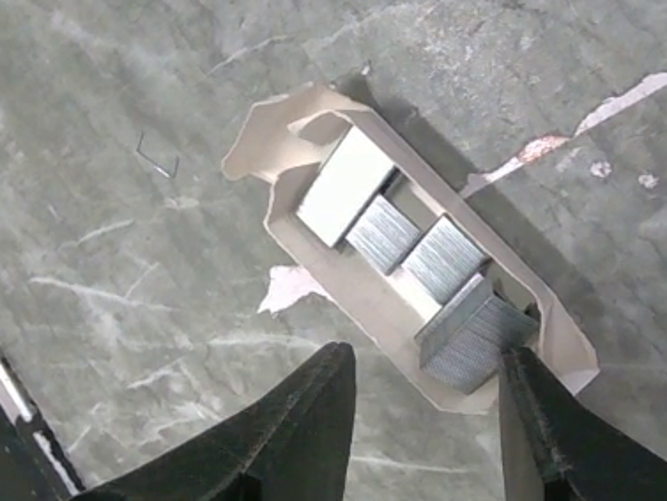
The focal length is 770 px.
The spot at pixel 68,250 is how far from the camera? About 226 millimetres.
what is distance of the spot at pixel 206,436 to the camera About 101 millimetres.
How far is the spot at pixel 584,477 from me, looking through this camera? About 76 millimetres.
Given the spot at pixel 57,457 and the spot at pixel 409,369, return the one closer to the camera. The spot at pixel 409,369.
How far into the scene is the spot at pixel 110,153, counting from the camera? About 206 millimetres.
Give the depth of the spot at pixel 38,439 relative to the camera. About 259 millimetres.
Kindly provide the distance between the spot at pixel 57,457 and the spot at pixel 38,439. About 9 millimetres.
